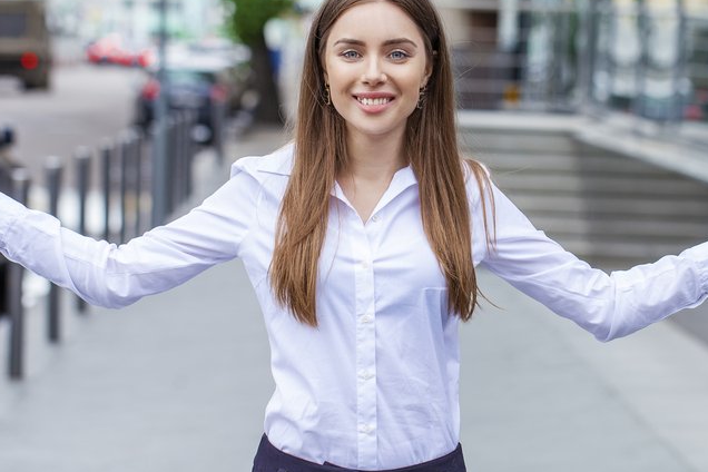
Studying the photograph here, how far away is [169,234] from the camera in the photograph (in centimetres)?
305

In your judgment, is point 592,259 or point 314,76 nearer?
point 314,76

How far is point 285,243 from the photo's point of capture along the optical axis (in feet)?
9.52

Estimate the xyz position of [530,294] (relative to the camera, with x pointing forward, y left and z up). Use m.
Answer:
(3.17, -0.31, -0.10)

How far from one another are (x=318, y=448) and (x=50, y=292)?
673 cm

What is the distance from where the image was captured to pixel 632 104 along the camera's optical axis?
14.5 m

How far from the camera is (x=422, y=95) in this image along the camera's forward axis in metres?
3.03

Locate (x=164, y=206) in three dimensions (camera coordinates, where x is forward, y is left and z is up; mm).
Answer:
(15717, 1644, 256)

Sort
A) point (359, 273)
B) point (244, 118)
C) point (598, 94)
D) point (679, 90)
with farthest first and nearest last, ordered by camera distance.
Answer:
point (244, 118), point (598, 94), point (679, 90), point (359, 273)

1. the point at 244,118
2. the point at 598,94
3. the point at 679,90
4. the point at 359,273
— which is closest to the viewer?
the point at 359,273

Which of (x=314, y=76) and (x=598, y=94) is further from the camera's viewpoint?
(x=598, y=94)

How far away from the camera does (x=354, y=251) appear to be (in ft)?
9.50

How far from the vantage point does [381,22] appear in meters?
2.91

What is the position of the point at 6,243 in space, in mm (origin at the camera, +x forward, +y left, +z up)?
(3091, 592, -12)

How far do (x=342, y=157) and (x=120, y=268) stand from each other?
1.39 ft

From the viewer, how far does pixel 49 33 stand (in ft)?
178

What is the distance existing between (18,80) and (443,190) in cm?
4929

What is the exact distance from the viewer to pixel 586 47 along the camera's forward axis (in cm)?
1659

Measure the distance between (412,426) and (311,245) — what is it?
0.34m

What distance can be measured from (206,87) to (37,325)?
19.9 metres

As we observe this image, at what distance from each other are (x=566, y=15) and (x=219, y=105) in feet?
27.0

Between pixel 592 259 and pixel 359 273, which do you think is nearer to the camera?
pixel 359 273

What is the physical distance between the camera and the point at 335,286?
2.89 meters
